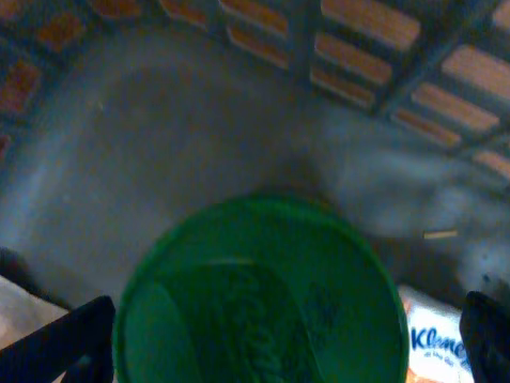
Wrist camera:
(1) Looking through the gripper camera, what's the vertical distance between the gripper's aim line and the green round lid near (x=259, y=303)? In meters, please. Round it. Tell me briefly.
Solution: That's 0.02 m up, gripper frame.
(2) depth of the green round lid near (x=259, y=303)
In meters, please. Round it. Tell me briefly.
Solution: Somewhere near 0.07 m.
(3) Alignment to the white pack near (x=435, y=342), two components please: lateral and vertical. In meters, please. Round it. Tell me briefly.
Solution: Move 0.06 m to the right and 0.04 m down.
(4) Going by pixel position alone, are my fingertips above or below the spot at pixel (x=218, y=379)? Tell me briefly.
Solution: In the image, the fingertips are above the spot at pixel (x=218, y=379).
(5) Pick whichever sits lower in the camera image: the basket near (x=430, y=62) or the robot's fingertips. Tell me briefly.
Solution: The robot's fingertips are lower in the camera image.
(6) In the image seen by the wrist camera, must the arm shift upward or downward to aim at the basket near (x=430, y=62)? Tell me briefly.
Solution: It has to go up to point at the basket near (x=430, y=62).
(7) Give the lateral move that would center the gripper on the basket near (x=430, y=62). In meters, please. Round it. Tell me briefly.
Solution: I'd say 0.04 m to the right.
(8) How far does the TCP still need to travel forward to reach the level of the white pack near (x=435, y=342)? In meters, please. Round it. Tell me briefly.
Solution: The white pack near (x=435, y=342) is 0.02 m ahead.
